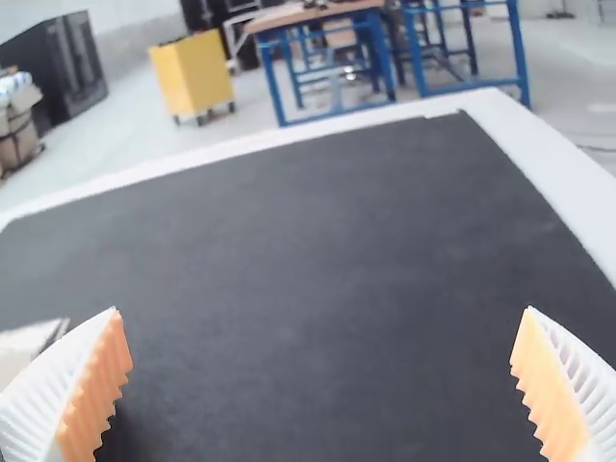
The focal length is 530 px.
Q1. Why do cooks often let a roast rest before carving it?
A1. Resting helps the meat hold on to its juices when it is cut.

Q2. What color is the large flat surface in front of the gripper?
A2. The surface is dark grey or black, with a white border.

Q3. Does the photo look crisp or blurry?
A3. The photo looks rather blurry, especially in the background.

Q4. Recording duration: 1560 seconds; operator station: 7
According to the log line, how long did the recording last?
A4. The recording lasted 1560 seconds.

Q5. Which one is closer up, the surface at column 588, row 86 or the box at column 29, row 341?
A5. the box at column 29, row 341

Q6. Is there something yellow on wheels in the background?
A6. Yes, a yellow cabinet-like object on wheels stands in the background.

